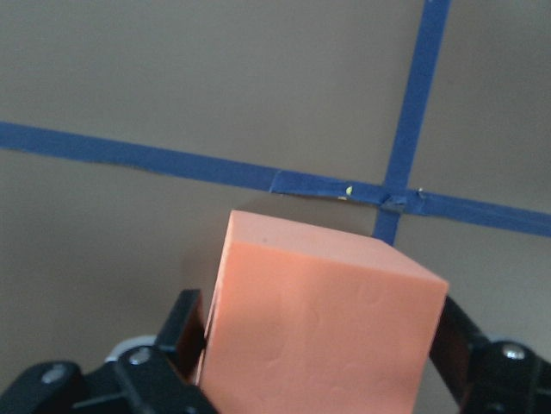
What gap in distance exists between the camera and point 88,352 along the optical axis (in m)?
0.166

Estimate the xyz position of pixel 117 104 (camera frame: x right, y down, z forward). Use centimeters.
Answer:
(-6.3, -3.9, 15.5)

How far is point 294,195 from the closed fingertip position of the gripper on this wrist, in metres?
0.044

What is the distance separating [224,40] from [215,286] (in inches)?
3.85

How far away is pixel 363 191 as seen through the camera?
16.6 centimetres

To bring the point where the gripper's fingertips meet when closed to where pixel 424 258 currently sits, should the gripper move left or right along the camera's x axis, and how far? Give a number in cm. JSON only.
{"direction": "right", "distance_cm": 4.9}

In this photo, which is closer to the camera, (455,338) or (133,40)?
(455,338)

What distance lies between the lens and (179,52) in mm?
154

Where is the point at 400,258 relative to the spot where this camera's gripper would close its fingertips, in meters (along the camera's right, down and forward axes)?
(0.028, -0.021, -0.026)

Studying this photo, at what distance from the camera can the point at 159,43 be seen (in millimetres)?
153

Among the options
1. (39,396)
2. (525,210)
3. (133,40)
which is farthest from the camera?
(525,210)

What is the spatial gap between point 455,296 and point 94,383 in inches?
5.68

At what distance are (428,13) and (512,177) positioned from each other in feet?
0.251

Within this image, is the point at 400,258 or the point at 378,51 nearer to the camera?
the point at 400,258

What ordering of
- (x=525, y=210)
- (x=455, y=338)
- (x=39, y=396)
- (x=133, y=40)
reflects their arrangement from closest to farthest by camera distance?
(x=39, y=396) → (x=455, y=338) → (x=133, y=40) → (x=525, y=210)

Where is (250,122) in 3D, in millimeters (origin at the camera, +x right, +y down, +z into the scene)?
(-12, -33, 159)

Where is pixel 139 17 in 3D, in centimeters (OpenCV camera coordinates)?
(-5.4, -7.1, 15.1)

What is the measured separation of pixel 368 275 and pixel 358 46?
9.8 centimetres

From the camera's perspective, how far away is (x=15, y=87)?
15.1 centimetres

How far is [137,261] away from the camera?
0.163m

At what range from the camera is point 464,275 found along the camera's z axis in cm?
17.5

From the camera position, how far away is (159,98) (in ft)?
0.511

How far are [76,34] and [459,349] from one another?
6.61 inches

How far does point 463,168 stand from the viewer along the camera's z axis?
0.169 metres
